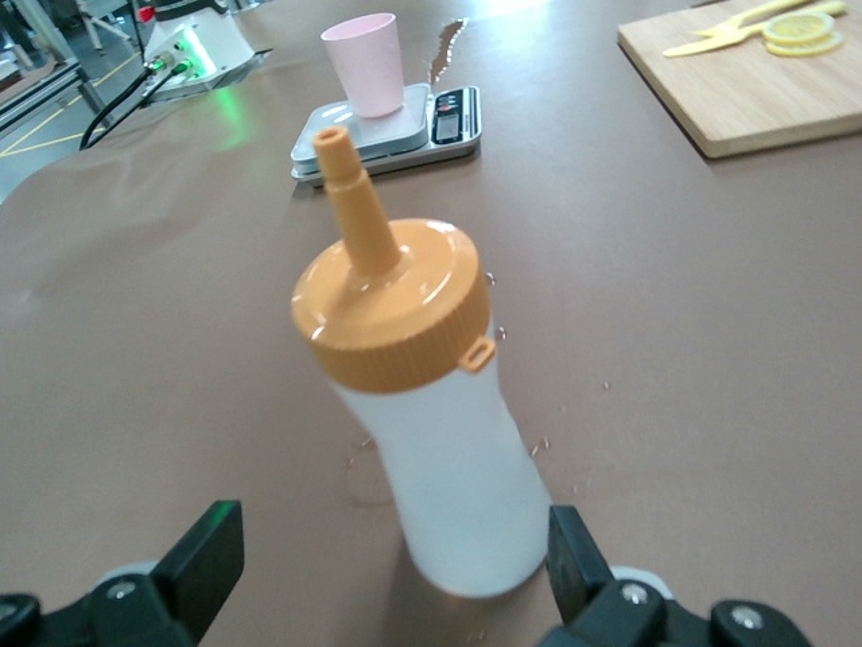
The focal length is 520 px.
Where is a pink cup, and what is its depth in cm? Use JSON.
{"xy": [364, 50], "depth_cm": 49.8}
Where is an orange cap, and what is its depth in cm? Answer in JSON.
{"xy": [393, 303], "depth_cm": 12.7}
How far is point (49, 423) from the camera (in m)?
0.382
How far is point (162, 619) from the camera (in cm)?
9.6
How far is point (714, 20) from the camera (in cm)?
57.7
